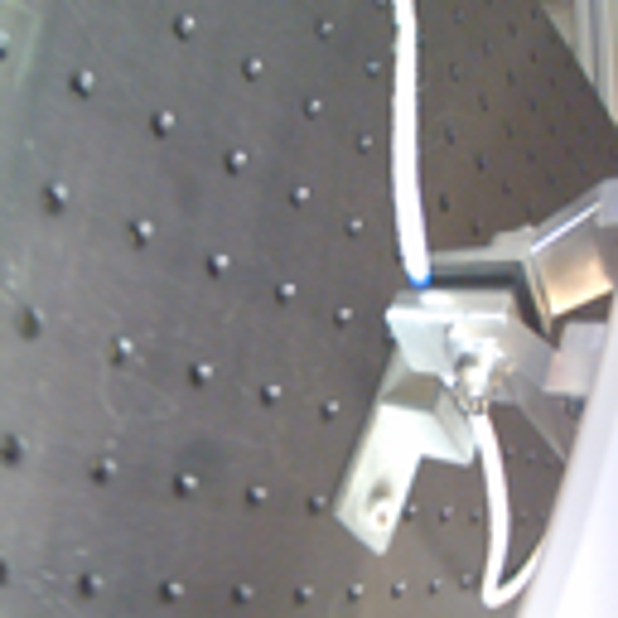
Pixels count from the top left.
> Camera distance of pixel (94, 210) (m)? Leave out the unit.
0.126
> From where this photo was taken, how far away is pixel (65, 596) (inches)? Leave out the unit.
4.7
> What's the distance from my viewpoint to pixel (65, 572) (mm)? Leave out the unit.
119
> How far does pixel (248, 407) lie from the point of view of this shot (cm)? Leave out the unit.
15.3
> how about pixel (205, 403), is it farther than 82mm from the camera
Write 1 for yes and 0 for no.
1
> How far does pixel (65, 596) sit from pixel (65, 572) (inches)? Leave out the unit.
0.2
